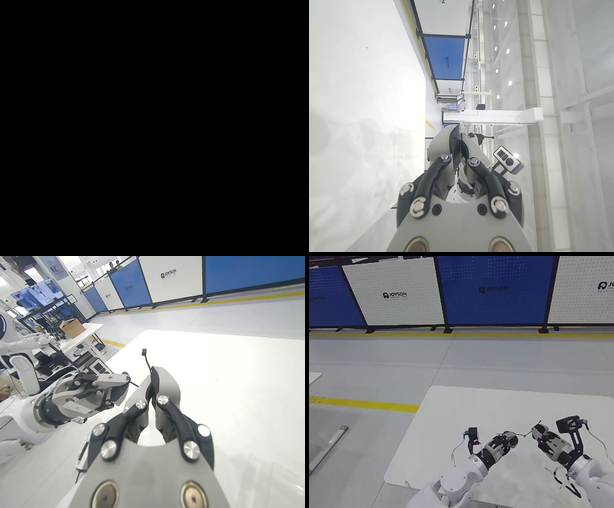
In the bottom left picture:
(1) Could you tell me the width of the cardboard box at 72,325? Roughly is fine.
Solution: around 23cm
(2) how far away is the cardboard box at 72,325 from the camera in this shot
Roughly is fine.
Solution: around 136cm
